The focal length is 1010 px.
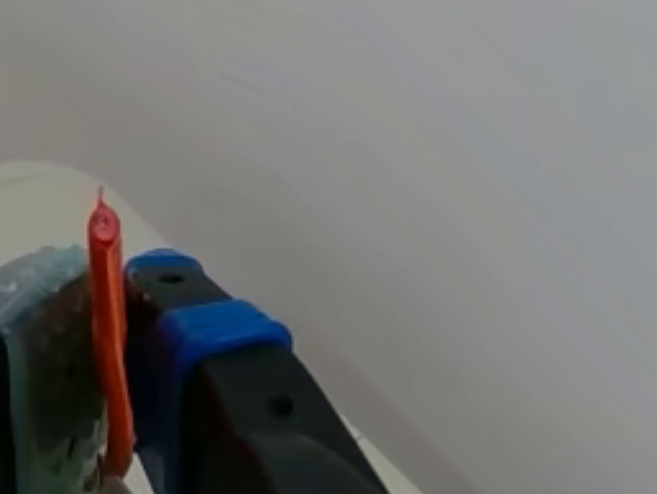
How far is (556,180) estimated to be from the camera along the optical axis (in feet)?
1.997

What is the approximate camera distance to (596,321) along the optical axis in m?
0.617

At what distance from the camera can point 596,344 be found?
0.622 metres

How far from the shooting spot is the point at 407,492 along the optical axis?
544mm

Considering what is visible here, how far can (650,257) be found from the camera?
588mm

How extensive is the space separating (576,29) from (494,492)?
0.313 metres

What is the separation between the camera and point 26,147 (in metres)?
0.898

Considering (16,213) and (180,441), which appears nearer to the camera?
(180,441)

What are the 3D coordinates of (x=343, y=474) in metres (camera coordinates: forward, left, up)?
(0.079, -0.001, -0.018)

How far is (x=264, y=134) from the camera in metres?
0.728

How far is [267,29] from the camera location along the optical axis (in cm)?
70.0

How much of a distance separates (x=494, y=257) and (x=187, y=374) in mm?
559

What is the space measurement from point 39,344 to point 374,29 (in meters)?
0.569

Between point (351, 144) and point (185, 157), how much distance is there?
157 millimetres

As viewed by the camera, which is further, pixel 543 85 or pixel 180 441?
pixel 543 85

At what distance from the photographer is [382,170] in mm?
678

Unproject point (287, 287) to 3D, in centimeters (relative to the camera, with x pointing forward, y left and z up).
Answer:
(75.7, 3.2, -3.1)

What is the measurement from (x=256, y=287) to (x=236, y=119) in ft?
0.431

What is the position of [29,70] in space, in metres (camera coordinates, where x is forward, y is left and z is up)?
(0.863, 0.264, 0.156)

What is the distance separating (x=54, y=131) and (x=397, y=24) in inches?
14.34
